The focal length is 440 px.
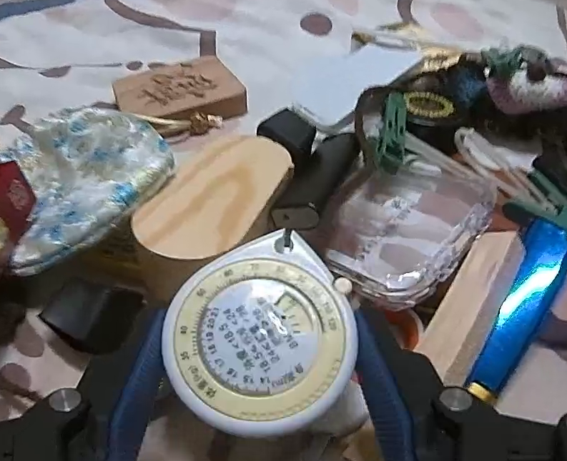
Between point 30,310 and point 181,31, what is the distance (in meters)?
0.246

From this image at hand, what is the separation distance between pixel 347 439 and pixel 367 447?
0.035 feet

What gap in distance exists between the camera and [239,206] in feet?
0.530

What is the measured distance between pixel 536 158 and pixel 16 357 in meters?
0.246

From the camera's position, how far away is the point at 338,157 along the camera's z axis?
19.5 centimetres

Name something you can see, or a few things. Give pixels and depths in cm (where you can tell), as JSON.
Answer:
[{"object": "round white tape measure", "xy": [261, 343], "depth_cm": 10.7}, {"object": "oval wooden box", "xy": [211, 200], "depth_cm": 16.2}, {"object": "clear plastic case", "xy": [411, 236]}, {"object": "floral pouch", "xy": [89, 186], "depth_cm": 15.9}]

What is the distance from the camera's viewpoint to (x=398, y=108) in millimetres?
204

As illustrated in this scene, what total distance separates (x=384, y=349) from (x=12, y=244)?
0.427 ft

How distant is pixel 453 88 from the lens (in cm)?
23.4

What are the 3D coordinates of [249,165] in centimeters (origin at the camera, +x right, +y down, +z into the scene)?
(-1.4, -2.7, 18.3)

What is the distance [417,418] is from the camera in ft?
0.248

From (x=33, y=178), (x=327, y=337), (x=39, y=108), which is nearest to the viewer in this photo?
(x=327, y=337)

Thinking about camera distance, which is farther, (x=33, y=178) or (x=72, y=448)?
(x=33, y=178)

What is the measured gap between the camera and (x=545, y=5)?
0.343 m

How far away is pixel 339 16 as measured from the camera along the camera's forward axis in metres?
0.317

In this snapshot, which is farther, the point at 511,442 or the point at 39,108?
the point at 39,108

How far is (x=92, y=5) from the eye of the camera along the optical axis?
0.322 meters

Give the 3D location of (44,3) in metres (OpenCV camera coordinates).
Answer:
(-0.239, -0.228, 0.351)
